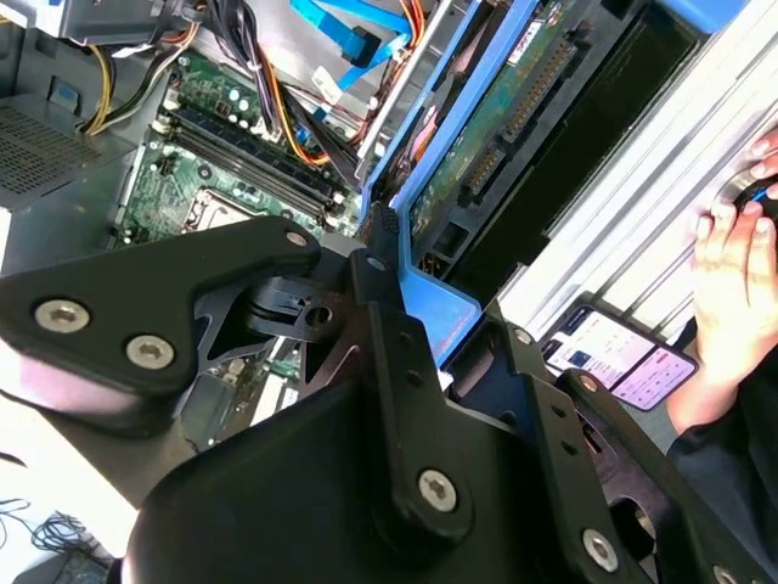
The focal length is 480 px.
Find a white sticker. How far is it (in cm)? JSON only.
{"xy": [322, 79], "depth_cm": 32.6}
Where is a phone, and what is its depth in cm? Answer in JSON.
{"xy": [641, 370], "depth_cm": 49.5}
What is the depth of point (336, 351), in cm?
10.5
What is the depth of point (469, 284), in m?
0.14
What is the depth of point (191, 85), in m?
0.37
